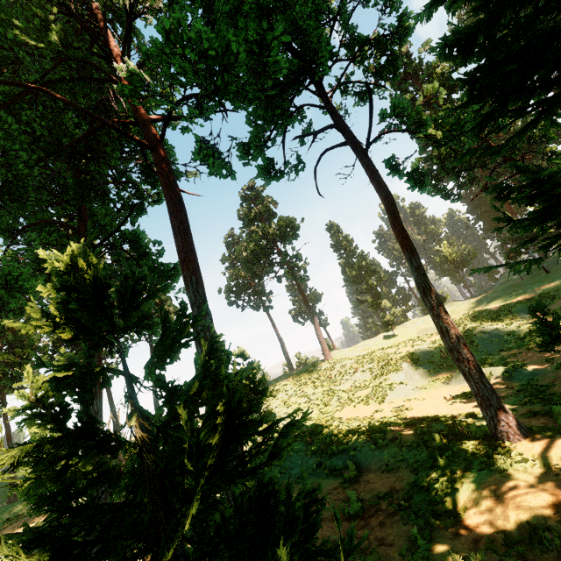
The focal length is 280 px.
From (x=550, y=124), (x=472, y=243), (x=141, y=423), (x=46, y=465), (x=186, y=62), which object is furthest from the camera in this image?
(x=472, y=243)

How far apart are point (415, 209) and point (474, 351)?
64394mm

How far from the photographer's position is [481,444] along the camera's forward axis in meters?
8.34

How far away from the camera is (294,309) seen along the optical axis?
2293 inches

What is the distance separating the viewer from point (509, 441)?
25.9 ft

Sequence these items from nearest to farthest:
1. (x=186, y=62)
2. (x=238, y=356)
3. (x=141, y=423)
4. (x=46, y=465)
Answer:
(x=46, y=465) < (x=141, y=423) < (x=186, y=62) < (x=238, y=356)

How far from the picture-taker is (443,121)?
33.2 feet

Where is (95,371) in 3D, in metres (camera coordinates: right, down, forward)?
(-1.86, 0.91, 2.83)

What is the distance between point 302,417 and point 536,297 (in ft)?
119

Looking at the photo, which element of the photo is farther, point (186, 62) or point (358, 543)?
point (186, 62)

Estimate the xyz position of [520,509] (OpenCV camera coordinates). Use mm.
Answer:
(4894, 4680, 5727)

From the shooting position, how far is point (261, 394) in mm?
2496

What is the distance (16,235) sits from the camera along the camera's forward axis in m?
13.4

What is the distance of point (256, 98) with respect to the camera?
884cm

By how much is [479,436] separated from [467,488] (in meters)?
2.17

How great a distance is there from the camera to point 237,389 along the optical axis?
2369 mm

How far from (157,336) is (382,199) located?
14807 millimetres

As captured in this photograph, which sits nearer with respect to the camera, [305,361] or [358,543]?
[358,543]

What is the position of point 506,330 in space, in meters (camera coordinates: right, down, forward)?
(18.60, 4.08, 23.11)

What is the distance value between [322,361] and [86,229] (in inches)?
1191

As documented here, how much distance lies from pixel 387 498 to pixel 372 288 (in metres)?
46.9

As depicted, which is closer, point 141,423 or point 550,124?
point 141,423

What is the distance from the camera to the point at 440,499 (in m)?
6.97
